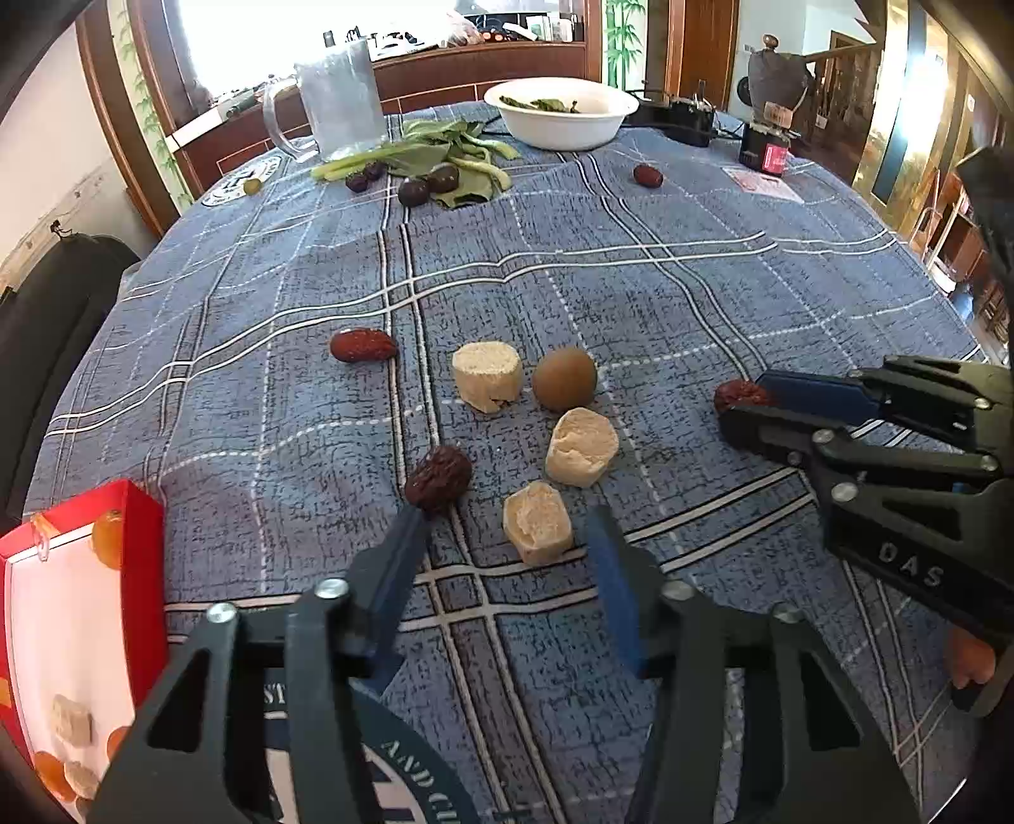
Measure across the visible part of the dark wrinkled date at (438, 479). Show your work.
Physical size ≈ 1.7 cm
Opposite edges: (420, 462), (458, 498)
Apparent size = √((458 - 420)² + (498 - 462)²) = 52 px
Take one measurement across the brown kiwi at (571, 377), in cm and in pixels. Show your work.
Physical size ≈ 2.5 cm
Opposite edges: (532, 389), (596, 370)
Apparent size = √((596 - 532)² + (389 - 370)²) = 67 px
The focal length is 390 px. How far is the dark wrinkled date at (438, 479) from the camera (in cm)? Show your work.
Depth = focal length · physical size / apparent size = 390 · 1.7 / 52 = 12.8 cm
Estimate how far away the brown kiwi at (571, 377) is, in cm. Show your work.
Depth = focal length · physical size / apparent size = 390 · 2.5 / 67 = 14.6 cm
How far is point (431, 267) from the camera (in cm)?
20.5
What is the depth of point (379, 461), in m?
0.14
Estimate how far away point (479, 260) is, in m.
0.20
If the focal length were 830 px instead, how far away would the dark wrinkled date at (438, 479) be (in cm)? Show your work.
Depth = focal length · physical size / apparent size = 830 · 1.7 / 52 = 27.1 cm
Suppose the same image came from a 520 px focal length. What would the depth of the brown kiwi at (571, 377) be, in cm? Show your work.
Depth = focal length · physical size / apparent size = 520 · 2.5 / 67 = 19.4 cm
